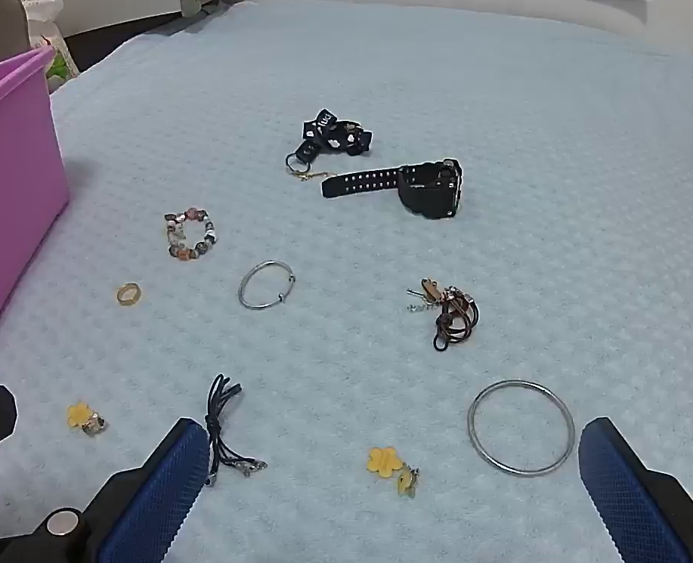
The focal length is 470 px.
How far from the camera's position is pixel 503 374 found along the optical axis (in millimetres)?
307

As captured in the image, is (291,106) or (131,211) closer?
(131,211)

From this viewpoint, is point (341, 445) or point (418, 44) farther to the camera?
point (418, 44)

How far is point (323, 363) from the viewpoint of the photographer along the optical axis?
31.8cm

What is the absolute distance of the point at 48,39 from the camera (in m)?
0.85

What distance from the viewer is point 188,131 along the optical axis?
0.59 m

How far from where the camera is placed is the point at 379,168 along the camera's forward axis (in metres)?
0.50

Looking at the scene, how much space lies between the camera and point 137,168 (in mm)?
529

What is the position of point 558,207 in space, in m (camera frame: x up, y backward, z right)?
(0.081, -0.451, 0.221)

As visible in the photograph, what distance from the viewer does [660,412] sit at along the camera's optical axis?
27.3 cm

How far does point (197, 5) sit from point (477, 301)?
1.06 metres

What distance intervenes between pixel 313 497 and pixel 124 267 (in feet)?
0.90

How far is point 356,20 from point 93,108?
660 mm

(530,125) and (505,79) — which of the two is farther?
(505,79)

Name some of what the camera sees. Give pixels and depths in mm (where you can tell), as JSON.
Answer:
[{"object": "large silver bangle", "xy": [521, 428]}, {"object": "black watch", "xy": [403, 186], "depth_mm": 438}]

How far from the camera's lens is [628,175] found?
0.51 m

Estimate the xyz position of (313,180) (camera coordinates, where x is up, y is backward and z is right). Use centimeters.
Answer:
(10.8, -48.7, -3.6)

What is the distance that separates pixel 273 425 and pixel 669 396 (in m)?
0.29
